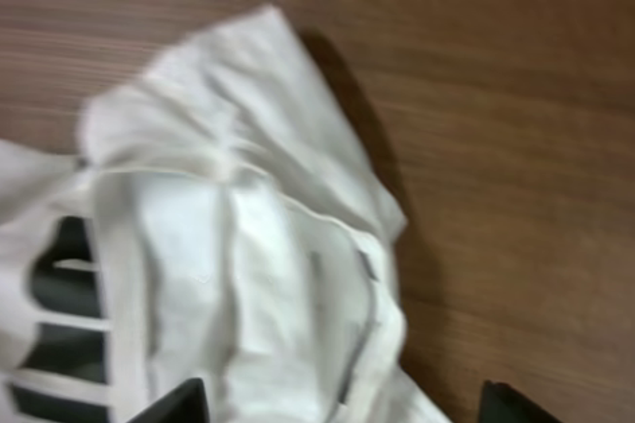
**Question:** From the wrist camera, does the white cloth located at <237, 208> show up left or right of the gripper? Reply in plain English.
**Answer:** For the white cloth located at <237, 208>, it's left.

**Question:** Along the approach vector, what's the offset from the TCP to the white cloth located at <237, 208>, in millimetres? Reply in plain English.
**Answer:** Something like 103 mm.

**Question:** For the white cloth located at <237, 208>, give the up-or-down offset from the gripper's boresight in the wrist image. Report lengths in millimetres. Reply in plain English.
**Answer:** Move 7 mm up.

